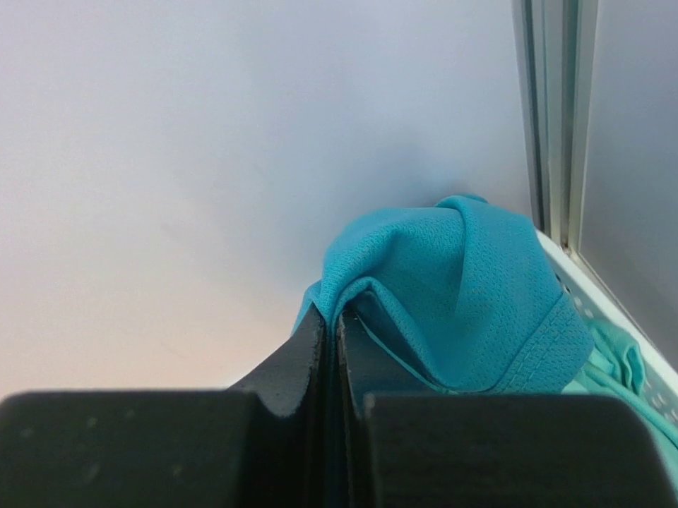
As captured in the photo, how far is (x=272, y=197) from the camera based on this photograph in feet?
1.001

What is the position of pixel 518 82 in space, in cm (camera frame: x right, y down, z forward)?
(11.6, -11.0, 29.2)

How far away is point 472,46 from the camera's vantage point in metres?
0.264

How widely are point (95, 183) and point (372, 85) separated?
16.8cm

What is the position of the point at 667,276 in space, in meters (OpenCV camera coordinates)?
(0.232, 0.016, 0.319)

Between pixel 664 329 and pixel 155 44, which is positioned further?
pixel 664 329

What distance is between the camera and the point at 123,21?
0.663ft

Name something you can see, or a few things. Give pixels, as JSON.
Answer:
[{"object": "mint-green shirt", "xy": [655, 422]}, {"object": "teal shirt", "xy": [453, 286]}]

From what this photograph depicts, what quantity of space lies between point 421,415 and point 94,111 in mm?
248

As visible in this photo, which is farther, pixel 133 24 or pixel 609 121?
pixel 609 121

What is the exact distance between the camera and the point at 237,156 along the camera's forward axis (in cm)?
27.3

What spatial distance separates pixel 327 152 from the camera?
0.956 ft

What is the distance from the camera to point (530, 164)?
0.349m

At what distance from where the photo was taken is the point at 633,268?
0.352 metres

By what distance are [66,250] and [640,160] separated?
1.193ft

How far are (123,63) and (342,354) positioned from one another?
0.193m

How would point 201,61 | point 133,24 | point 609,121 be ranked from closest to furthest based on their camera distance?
1. point 133,24
2. point 201,61
3. point 609,121

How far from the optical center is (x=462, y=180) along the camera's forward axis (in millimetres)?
347
